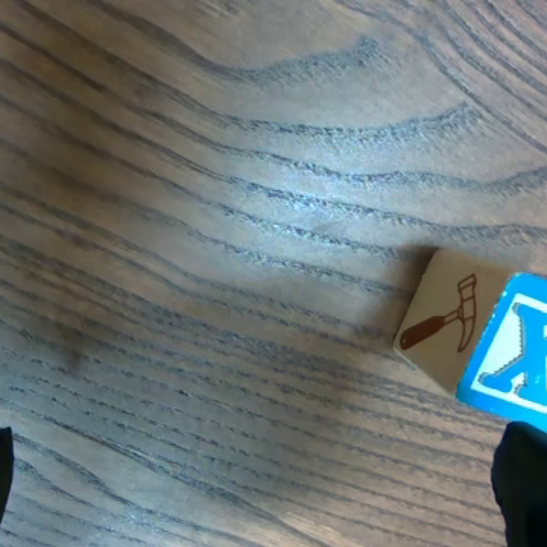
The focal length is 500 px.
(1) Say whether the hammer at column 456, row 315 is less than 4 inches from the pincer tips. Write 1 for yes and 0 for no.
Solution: 1
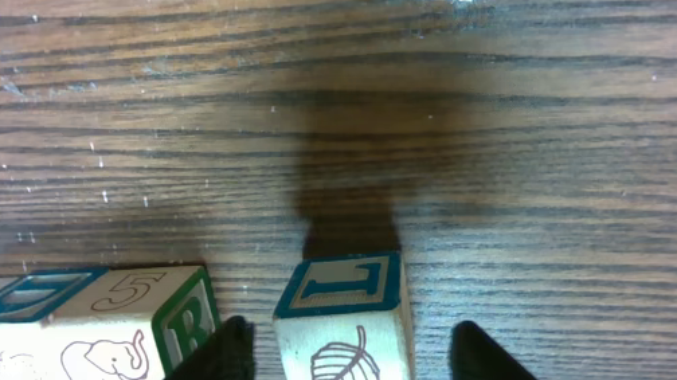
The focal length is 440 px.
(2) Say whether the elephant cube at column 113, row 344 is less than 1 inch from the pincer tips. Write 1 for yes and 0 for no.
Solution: 0
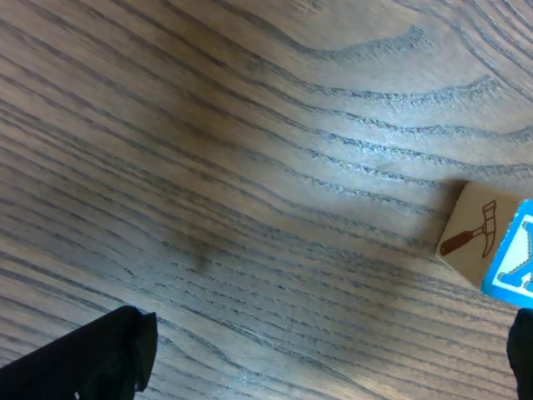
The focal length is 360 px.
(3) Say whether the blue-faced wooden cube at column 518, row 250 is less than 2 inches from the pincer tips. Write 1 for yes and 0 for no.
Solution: 0
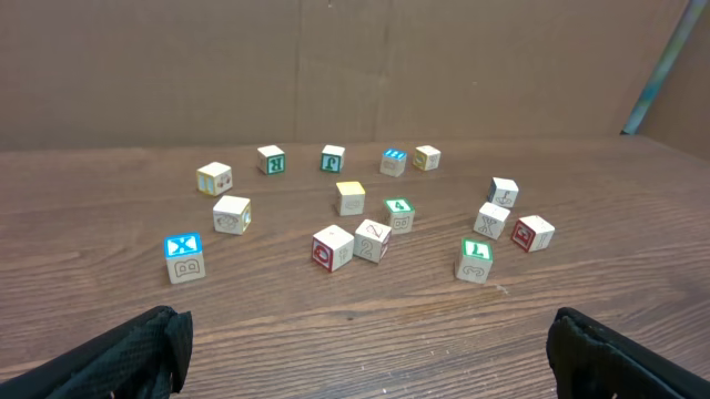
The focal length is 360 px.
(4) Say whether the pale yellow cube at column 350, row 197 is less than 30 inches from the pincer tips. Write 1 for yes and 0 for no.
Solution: 1
